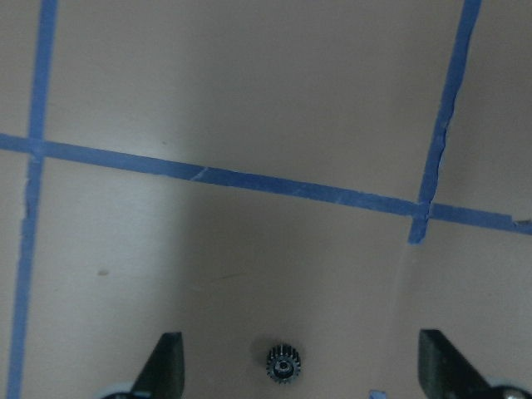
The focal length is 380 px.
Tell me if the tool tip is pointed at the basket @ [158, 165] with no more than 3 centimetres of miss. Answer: I can't spot any basket.
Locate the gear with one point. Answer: [283, 365]
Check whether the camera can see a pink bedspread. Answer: no
